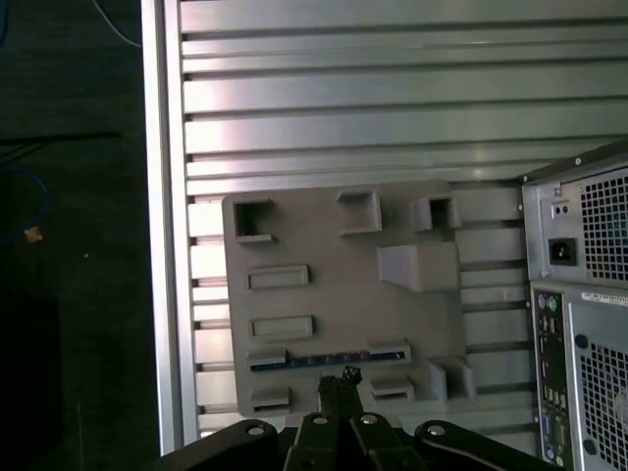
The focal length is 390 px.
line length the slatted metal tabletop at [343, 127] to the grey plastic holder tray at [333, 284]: 15 cm
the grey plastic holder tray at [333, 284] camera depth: 36 cm
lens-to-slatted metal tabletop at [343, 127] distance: 37 cm
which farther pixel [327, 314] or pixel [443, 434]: pixel [327, 314]
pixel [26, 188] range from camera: 116 cm
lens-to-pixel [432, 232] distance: 37 cm
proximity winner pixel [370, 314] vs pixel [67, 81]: pixel [370, 314]
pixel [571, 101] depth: 38 cm
